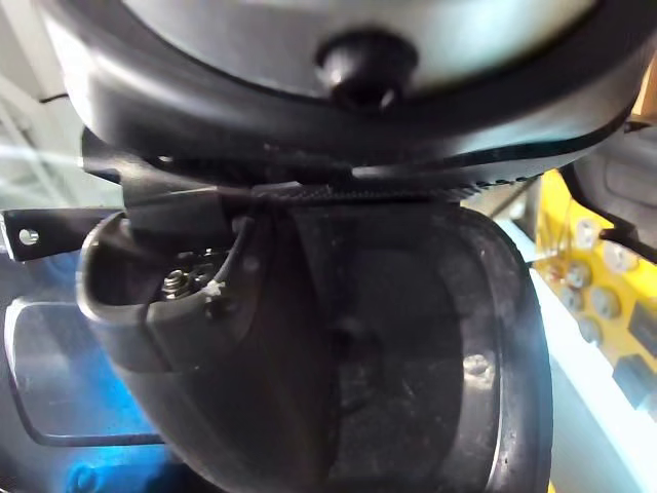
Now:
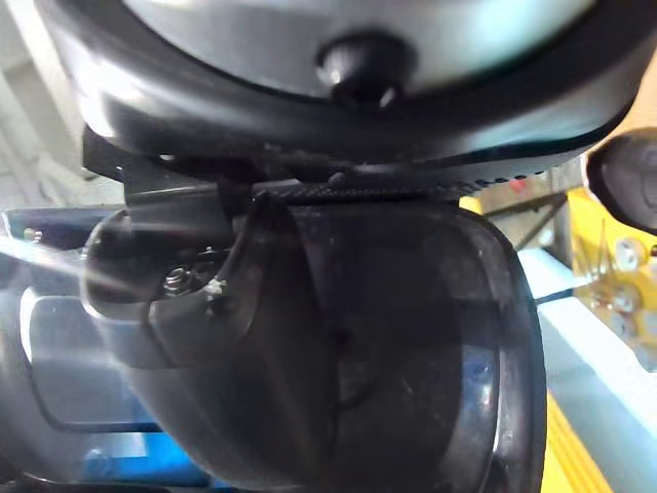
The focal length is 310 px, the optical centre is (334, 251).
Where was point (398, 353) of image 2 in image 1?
moved
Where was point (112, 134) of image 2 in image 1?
on the gripper
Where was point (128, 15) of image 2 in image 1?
on the gripper
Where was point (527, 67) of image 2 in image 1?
on the gripper
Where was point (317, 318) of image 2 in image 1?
on the gripper
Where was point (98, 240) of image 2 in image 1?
on the gripper
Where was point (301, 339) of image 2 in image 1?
on the gripper
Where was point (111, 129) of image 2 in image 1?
on the gripper
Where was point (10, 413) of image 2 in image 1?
out of view
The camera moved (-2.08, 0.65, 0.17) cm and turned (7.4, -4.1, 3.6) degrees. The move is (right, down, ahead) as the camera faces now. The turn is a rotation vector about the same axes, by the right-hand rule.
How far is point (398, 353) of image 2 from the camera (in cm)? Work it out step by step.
Same point in image 1: it moved, so can't triangulate
Depth ≈ 9.4 cm
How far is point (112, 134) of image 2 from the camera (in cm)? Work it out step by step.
Same point in image 1: it moves with the camera, so can't triangulate
Depth ≈ 5.7 cm
